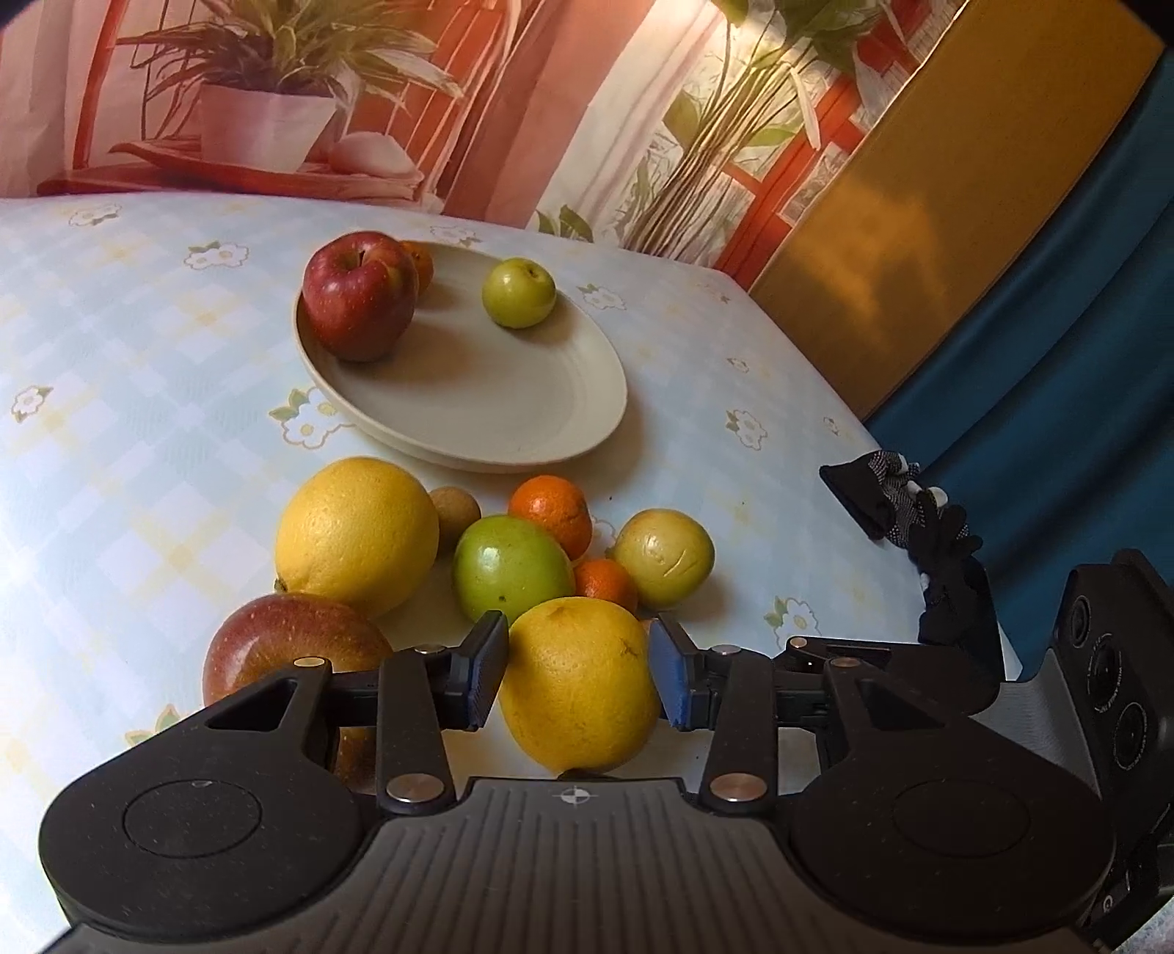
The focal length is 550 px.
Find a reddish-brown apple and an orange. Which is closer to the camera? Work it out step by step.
Reddish-brown apple: pixel (275, 630), depth ≈ 12.7 cm
Orange: pixel (548, 501), depth ≈ 23.1 cm
Compare the depths: 12.7 < 23.1
Closer: reddish-brown apple
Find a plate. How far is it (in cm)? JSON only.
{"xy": [467, 392], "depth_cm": 29.8}
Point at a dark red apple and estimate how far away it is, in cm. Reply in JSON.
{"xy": [360, 286], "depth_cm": 23.1}
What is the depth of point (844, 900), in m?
0.039
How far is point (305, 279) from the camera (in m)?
0.238
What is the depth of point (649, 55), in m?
0.444
